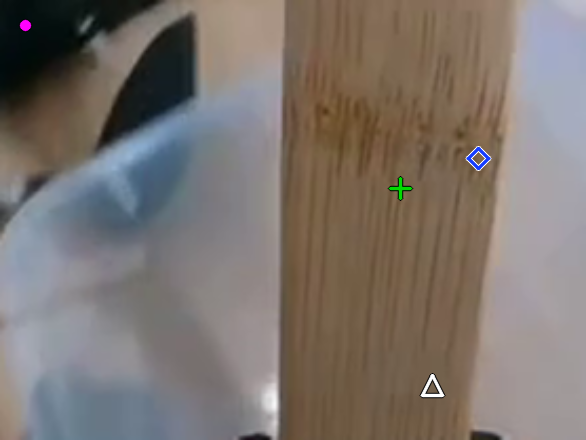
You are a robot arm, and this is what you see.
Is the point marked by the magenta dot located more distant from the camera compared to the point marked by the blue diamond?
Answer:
Yes.
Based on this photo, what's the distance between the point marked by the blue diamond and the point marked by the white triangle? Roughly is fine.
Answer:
About 1 inch.
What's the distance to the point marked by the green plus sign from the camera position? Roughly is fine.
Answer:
About 4 inches.
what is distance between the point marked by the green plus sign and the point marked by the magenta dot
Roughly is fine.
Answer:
About 20 inches.
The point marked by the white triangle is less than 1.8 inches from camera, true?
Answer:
No.
